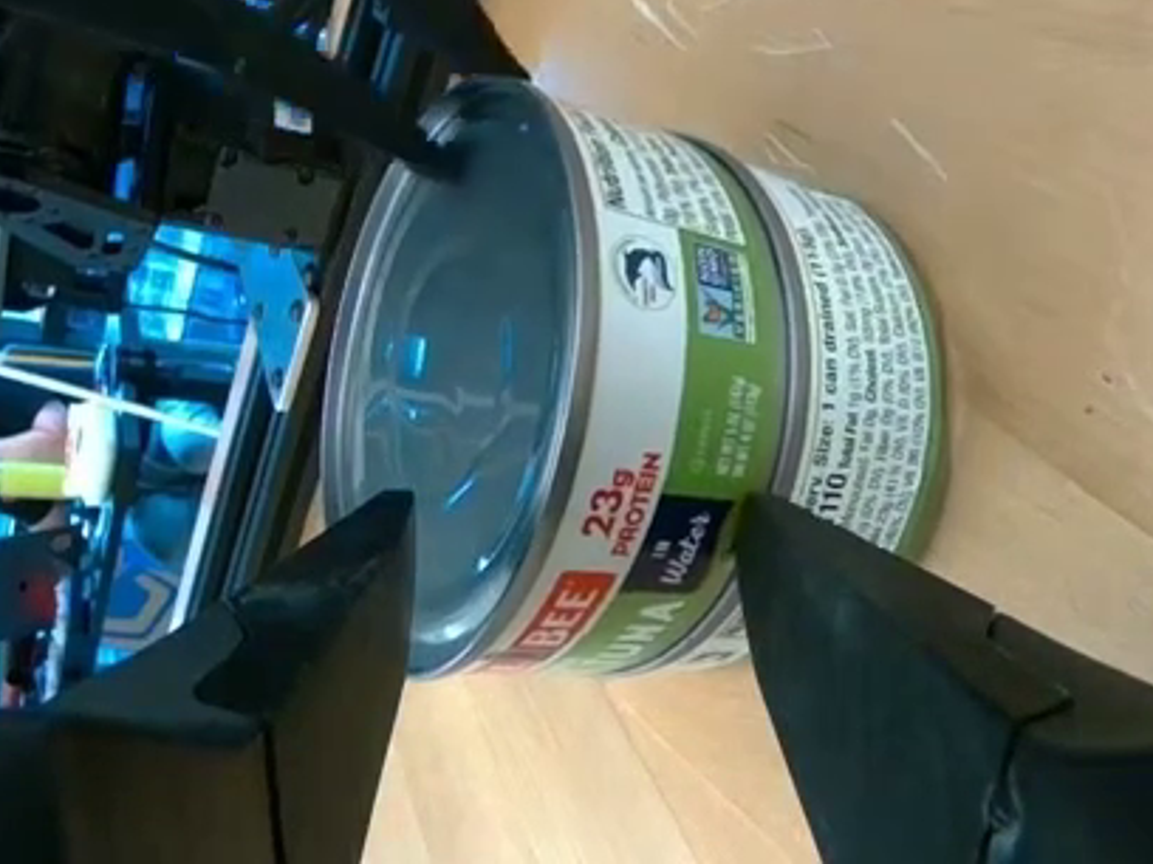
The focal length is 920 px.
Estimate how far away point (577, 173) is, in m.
0.111
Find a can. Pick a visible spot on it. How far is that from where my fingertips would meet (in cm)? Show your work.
Where the fingertips would meet: pixel (587, 525), depth ≈ 11.0 cm
Can: pixel (637, 357), depth ≈ 10.9 cm
Ahead = object depth − fingertip depth = 10.9 − 11.0 = -0.1 cm
Right of the fingertips ≈ 0.6 cm
Down from the fingertips ≈ -2.0 cm
Distance = √(ahead² + right² + down²) = √((-0.1)² + 0.6² + (-2.0)²) = 2.1 cm
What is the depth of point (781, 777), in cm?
15.3
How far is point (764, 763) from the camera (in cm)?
15.6
